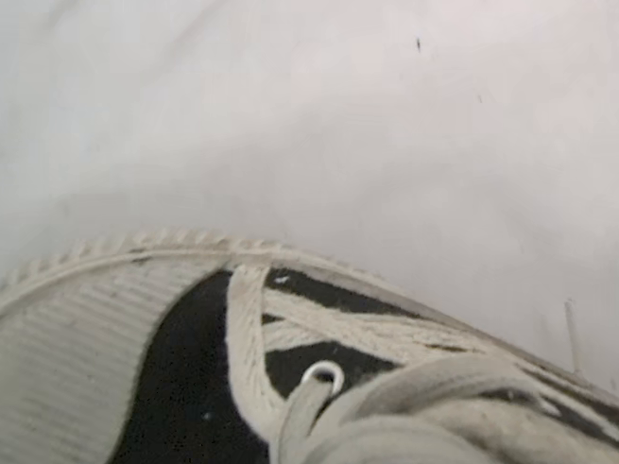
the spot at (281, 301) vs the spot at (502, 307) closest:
The spot at (281, 301)
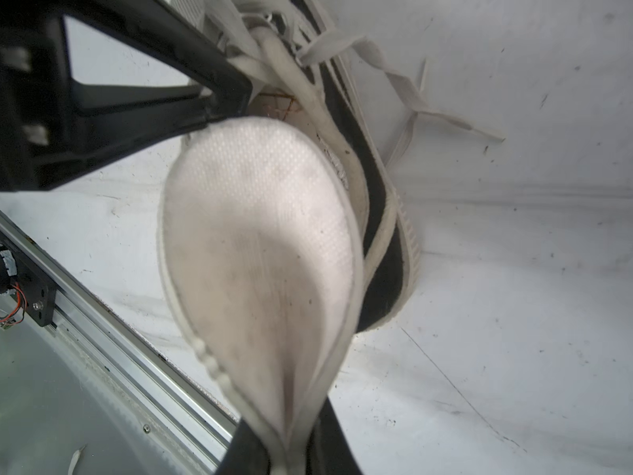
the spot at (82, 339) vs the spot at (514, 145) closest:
The spot at (514, 145)
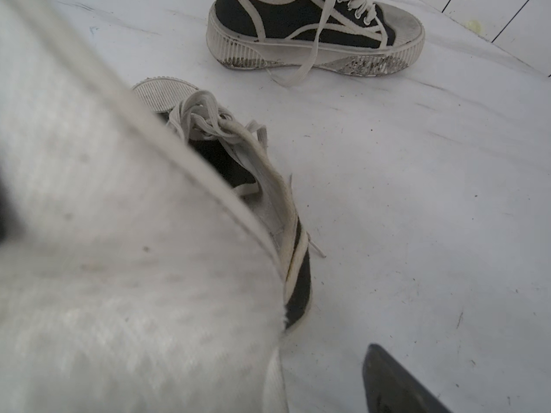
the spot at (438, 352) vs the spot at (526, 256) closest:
The spot at (438, 352)
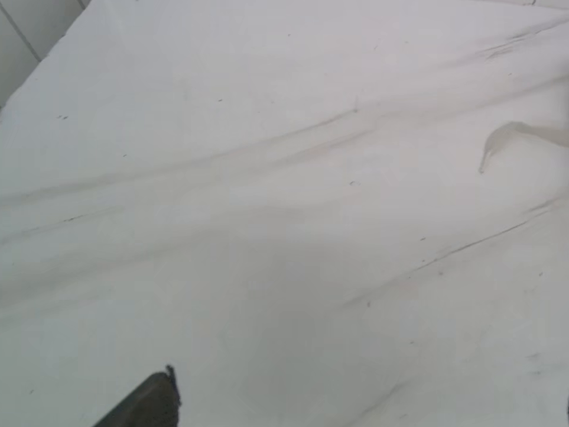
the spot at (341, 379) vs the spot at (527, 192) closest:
The spot at (341, 379)
